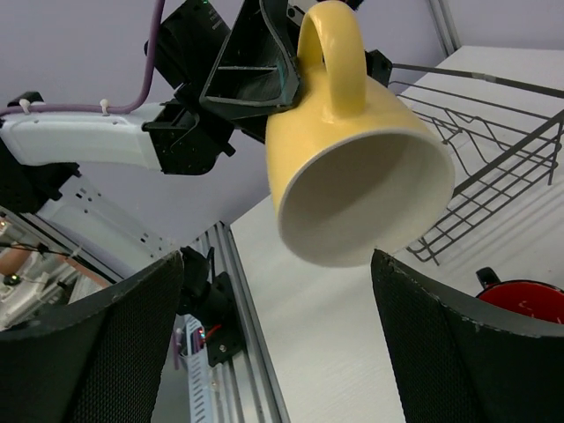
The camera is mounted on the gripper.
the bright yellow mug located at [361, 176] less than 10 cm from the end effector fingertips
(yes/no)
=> Yes.
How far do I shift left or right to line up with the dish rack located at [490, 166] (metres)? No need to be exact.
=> Right: 0.23 m.
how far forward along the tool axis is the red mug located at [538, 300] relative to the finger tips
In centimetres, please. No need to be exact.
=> About 5 cm.
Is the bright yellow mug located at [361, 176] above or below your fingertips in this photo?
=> Above.
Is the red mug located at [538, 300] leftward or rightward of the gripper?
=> Right.
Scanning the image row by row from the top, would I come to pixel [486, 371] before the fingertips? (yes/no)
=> No.
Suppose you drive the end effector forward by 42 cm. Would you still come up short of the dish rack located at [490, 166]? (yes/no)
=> No.
